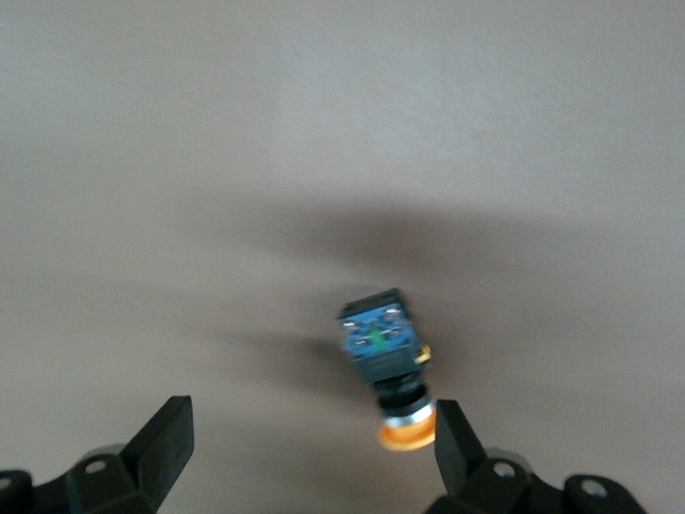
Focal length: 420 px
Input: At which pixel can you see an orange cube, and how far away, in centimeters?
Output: no orange cube in view
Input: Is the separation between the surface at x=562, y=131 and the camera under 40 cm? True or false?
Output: true
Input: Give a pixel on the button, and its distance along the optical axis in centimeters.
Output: x=383, y=359, 21.5 cm
